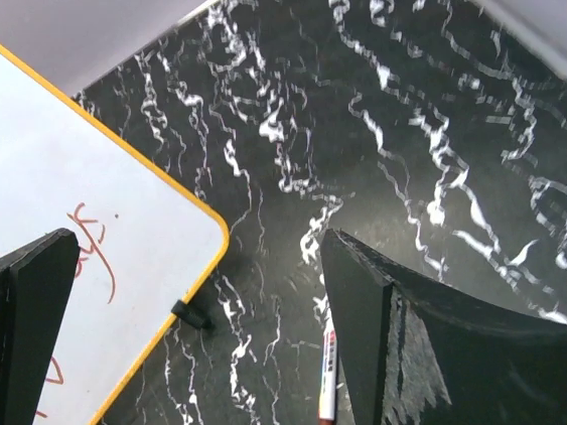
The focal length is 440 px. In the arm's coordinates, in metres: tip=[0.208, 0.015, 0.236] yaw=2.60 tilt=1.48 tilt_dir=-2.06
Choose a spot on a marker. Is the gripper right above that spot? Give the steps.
Marker: at (327, 405)
Spot straight below the gripper: (361, 366)
Offset right in the picture ≈ -0.028 m
Offset up in the picture ≈ -0.024 m
Picture right, in the arm's axes = (cos(yaw), sin(yaw)) = (cos(2.60), sin(2.60)) = (-0.857, 0.516)
Picture up, in the arm's axes = (-sin(yaw), cos(yaw)) = (-0.516, -0.857)
Move = offset right * picture right + offset up * picture up = -0.028 * (-0.857, 0.516) + (-0.024) * (-0.516, -0.857) = (0.036, 0.006) m
New position = tip + move = (0.208, 0.015) + (0.036, 0.006) = (0.244, 0.021) m
Length of the move = sqrt(0.036^2 + 0.006^2) = 0.036 m
Lined up (within 0.02 m)? 0.036 >= 0.02, so no
